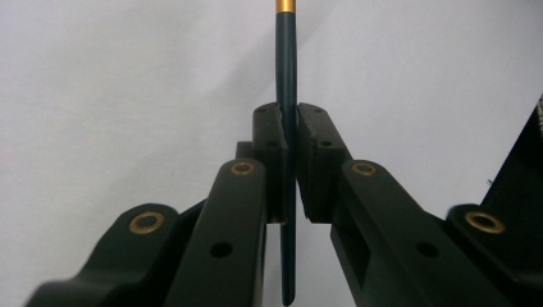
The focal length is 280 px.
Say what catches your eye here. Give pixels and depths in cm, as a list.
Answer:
- brush (286,77): 9.5 cm

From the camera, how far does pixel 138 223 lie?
0.200 ft

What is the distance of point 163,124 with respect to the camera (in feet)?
0.483

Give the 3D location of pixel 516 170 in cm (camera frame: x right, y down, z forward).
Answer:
(15.4, 1.1, 17.3)

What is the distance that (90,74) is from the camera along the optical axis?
14.6 centimetres

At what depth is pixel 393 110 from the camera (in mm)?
170

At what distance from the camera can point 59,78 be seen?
0.471 feet

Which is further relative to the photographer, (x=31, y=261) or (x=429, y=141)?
(x=429, y=141)

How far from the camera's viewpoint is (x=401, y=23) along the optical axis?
0.183 metres

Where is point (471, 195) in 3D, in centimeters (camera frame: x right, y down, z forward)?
(12.1, 2.5, 16.6)

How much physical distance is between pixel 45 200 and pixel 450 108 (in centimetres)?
23.2

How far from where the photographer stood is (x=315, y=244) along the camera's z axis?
14.7 cm

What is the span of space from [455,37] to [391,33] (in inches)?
1.87

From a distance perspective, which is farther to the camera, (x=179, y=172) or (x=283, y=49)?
(x=179, y=172)

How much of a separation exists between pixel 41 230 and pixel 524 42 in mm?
316

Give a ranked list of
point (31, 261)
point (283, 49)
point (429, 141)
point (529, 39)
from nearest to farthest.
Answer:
point (283, 49)
point (31, 261)
point (429, 141)
point (529, 39)

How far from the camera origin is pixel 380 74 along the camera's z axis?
173mm

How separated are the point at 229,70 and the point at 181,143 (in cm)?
5.0
